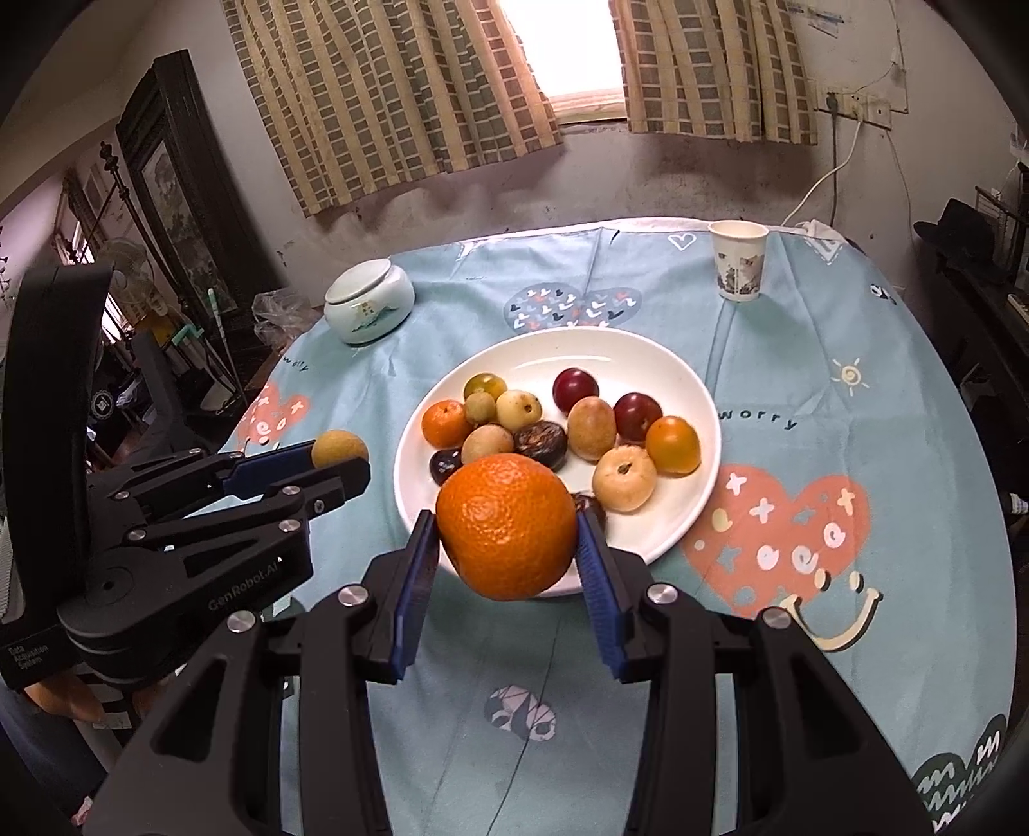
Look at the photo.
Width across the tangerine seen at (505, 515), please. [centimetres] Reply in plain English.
From the image, the width of the tangerine seen at (505, 515) is estimated at 3.9 cm.

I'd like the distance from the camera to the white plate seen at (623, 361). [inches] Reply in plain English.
Relative to the camera, the white plate seen at (623, 361) sits at a depth of 13.5 in.

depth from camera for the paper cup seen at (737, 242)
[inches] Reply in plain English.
The depth of the paper cup seen at (737, 242) is 13.1 in.

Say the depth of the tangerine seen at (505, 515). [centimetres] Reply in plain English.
Looking through the camera, the tangerine seen at (505, 515) is about 10.3 cm away.

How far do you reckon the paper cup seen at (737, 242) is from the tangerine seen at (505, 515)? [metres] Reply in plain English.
The tangerine seen at (505, 515) lies at a distance from the paper cup seen at (737, 242) of about 0.394 m.

